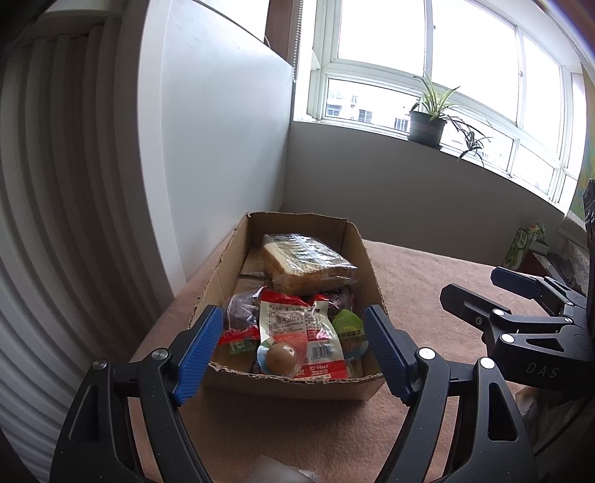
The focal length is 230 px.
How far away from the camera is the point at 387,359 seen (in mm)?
79

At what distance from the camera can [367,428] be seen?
146 millimetres

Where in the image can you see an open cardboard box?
[372, 267]

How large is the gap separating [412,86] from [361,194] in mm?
1025

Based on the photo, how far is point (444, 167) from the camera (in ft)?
2.186

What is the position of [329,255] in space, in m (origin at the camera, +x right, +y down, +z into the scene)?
(0.044, 0.010, 0.279)

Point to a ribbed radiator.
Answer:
(55,223)

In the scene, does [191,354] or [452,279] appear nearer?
[191,354]

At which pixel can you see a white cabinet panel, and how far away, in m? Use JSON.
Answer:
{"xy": [215, 148], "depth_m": 0.317}

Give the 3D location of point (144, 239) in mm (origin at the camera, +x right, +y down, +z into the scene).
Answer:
(-169, -8, 221)

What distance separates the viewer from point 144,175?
17.9 centimetres

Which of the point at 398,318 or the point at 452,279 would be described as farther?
the point at 452,279

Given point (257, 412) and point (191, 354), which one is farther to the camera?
point (257, 412)

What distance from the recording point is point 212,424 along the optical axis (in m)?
0.144

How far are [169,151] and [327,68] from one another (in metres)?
1.407

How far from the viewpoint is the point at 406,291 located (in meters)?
0.310

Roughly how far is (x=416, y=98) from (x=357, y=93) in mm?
410

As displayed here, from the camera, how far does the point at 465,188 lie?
680mm

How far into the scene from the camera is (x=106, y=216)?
0.221 meters
